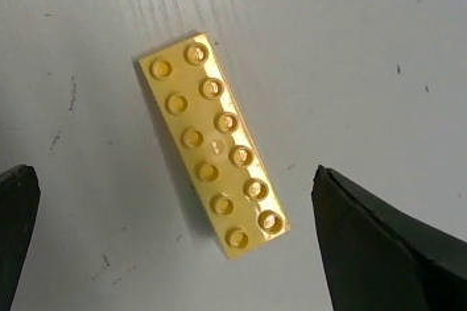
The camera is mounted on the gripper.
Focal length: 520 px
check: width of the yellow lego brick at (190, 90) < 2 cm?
Nope.
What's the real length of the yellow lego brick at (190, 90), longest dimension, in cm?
Roughly 9.4 cm.
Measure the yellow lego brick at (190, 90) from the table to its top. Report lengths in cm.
Roughly 3.8 cm.
